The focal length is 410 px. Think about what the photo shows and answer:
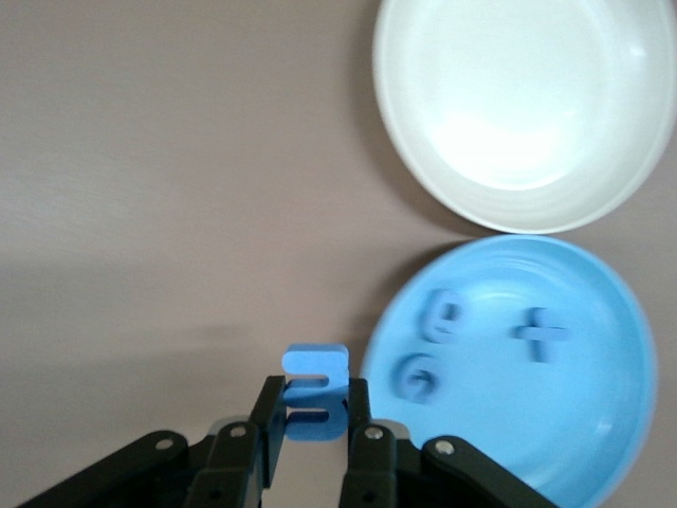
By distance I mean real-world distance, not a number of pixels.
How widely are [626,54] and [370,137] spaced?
182mm

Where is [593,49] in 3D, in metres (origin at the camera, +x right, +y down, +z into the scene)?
(0.168, -0.140, 0.271)

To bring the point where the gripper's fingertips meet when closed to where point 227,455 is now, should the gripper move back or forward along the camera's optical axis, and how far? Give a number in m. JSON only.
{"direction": "back", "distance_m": 0.055}

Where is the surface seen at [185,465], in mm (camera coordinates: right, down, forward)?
(-43, 56, 111)

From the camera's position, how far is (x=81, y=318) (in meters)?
0.235

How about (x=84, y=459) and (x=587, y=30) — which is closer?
(x=84, y=459)

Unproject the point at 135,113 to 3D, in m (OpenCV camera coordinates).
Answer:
(-0.118, -0.083, 0.233)

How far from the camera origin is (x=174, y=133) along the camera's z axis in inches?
9.33

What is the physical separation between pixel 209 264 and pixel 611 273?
0.254 m

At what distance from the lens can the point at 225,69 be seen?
0.239 meters

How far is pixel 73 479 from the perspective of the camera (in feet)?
0.328

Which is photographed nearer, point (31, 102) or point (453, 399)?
point (31, 102)

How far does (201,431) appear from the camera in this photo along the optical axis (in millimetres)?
251

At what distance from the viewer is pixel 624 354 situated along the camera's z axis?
279mm

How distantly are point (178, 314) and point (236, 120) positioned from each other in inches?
4.76

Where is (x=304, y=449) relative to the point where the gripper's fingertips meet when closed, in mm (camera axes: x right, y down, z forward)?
(-14, 60, 98)

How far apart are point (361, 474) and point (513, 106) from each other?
0.823ft

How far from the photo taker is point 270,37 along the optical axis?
242mm

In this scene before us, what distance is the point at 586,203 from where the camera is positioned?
264 mm

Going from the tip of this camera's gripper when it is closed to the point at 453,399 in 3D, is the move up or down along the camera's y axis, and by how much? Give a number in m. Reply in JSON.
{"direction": "down", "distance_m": 0.031}

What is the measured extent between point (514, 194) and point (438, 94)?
0.080m

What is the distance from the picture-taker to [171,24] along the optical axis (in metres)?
0.233

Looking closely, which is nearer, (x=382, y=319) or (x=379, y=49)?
(x=379, y=49)

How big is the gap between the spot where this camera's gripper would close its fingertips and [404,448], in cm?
5.3

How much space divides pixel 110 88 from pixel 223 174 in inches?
3.05
